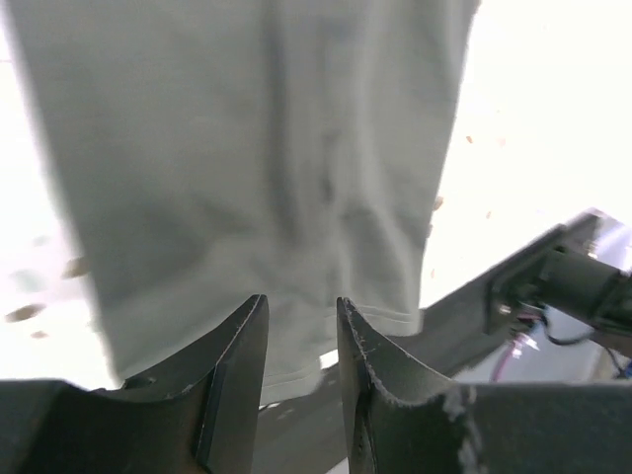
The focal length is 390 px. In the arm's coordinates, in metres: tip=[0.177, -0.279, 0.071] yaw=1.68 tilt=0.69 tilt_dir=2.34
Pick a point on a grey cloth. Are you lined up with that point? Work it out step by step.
Grey cloth: at (247, 147)
Where the gripper would land if lowered straight down: (236, 242)
Gap right in the picture ≈ 0.009 m
Gap up in the picture ≈ 0.047 m
Picture right, in the arm's axes = (cos(yaw), sin(yaw)) = (cos(1.68), sin(1.68)) = (-0.109, 0.994)
Picture up, in the arm's axes = (-sin(yaw), cos(yaw)) = (-0.994, -0.109)
Move = gap right × picture right + gap up × picture up = 0.009 × (-0.109, 0.994) + 0.047 × (-0.994, -0.109) = (-0.048, 0.004) m
Target = tip + move = (0.177, -0.279) + (-0.048, 0.004) = (0.129, -0.275) m
Distance to move = √((-0.048)² + 0.004²) = 0.048 m
Lined up (within 0.02 m)? 0.048 ≥ 0.02, so no
